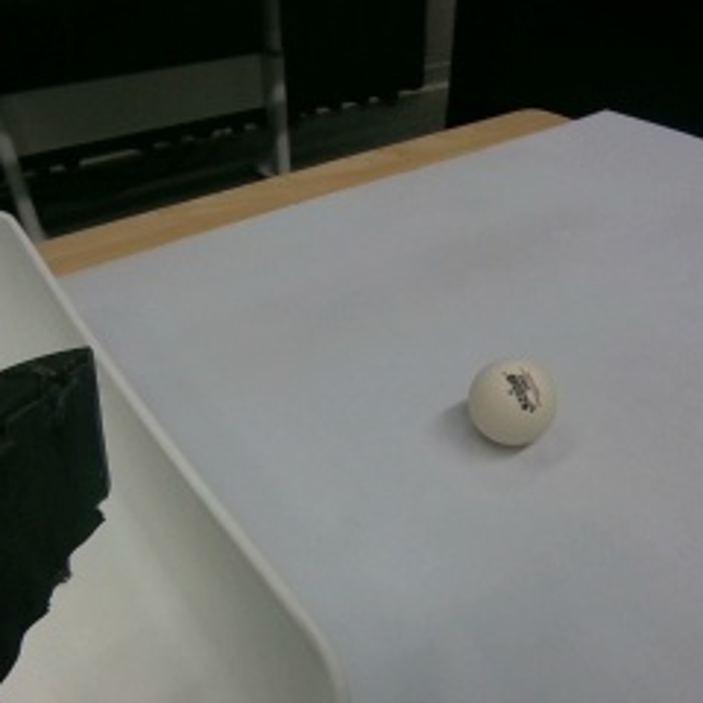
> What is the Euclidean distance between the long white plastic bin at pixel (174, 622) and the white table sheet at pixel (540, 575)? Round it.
5 in
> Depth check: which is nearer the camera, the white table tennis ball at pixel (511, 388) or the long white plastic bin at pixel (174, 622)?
the long white plastic bin
